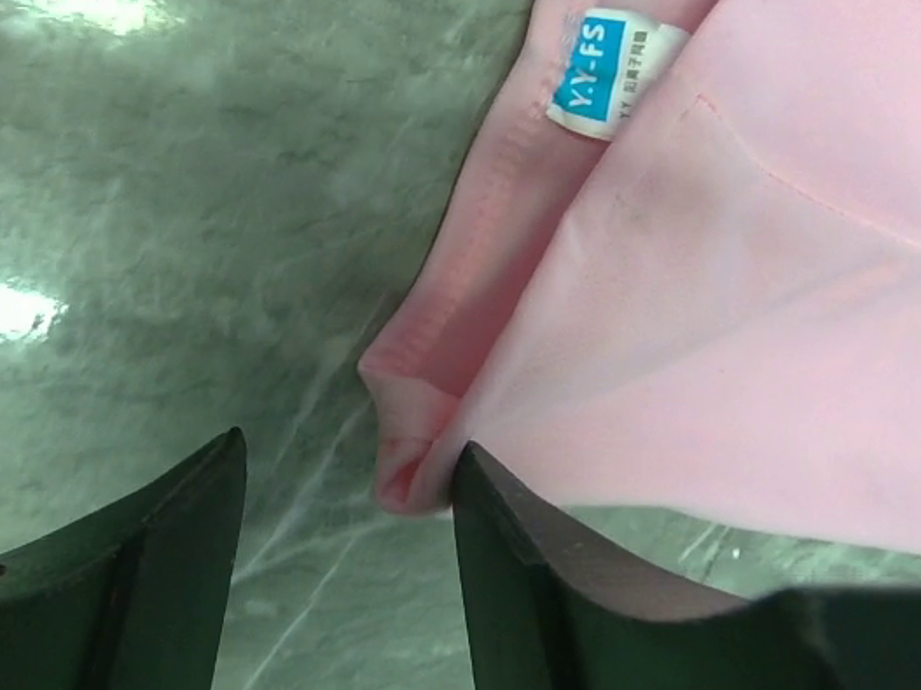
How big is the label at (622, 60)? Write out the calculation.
Physical size ≈ 2.6 cm
Edges: (593, 136), (640, 16)
Size in pixels = √((640 - 593)² + (136 - 16)²) = 129 px
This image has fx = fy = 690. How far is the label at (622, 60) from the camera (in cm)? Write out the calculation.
Depth = focal length × physical size / size in pixels = 690 × 2.6 / 129 = 13.9 cm
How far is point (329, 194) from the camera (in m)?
0.15
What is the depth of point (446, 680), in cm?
21.0
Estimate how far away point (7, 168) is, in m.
0.13
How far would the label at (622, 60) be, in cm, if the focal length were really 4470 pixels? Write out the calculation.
Depth = focal length × physical size / size in pixels = 4470 × 2.6 / 129 = 90.1 cm
